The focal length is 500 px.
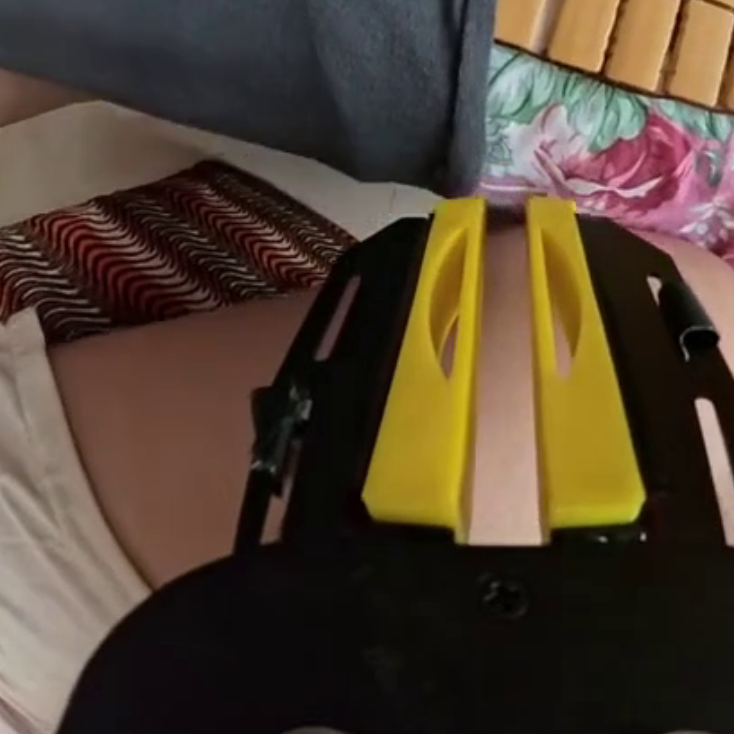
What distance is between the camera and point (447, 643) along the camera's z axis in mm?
51

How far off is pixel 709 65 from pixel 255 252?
48.8cm

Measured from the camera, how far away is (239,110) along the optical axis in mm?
198

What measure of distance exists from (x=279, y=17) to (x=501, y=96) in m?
0.09

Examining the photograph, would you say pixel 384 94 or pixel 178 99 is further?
pixel 178 99

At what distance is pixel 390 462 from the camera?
0.07 m

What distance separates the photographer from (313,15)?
0.496ft

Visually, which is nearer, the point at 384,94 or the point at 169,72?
the point at 384,94

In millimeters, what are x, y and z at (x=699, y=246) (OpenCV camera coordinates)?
(138, -44, 174)

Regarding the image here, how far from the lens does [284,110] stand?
188 millimetres

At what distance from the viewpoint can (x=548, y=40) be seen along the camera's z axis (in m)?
0.14

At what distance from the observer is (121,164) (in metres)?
0.79

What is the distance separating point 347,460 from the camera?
0.07m

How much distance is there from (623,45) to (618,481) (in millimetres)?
149

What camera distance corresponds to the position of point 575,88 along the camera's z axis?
0.15m

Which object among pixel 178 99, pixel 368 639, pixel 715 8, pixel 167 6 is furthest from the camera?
pixel 178 99

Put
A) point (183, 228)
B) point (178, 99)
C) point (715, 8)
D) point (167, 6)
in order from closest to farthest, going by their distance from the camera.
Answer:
1. point (715, 8)
2. point (167, 6)
3. point (178, 99)
4. point (183, 228)

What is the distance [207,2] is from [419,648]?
0.21 metres

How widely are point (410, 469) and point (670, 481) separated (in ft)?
0.12

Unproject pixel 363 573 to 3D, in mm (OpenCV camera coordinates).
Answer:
(-1, 24, 58)

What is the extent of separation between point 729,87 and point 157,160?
0.83 m

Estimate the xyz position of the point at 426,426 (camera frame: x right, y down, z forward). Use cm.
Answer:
(0.8, 0.9, 7.5)

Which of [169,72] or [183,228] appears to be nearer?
[169,72]
